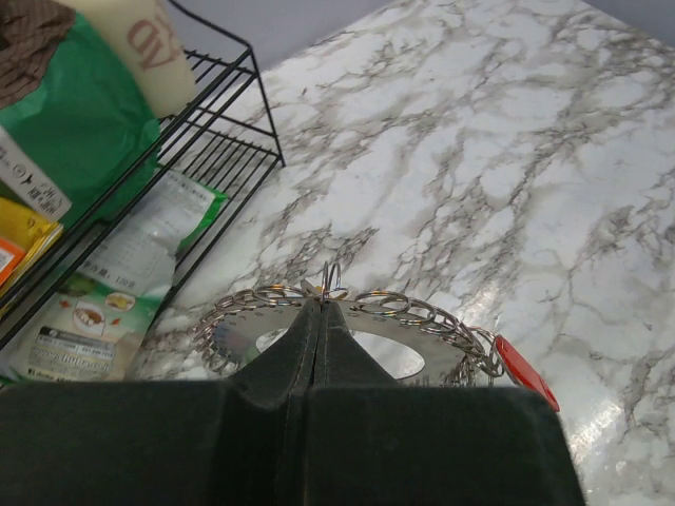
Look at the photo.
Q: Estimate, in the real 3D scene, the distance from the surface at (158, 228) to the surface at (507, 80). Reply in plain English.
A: The surface at (507, 80) lies at a distance from the surface at (158, 228) of about 52.1 centimetres.
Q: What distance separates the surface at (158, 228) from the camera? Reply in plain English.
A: From where the picture was taken, the surface at (158, 228) is about 39.2 centimetres away.
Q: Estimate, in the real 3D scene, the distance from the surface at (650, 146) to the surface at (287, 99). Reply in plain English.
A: Straight-line distance, the surface at (650, 146) to the surface at (287, 99): 49.4 centimetres.
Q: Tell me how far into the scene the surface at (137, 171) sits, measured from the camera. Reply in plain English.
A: The surface at (137, 171) sits 34.5 centimetres from the camera.
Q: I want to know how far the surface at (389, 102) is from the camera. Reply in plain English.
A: The camera is separated from the surface at (389, 102) by 58.8 centimetres.
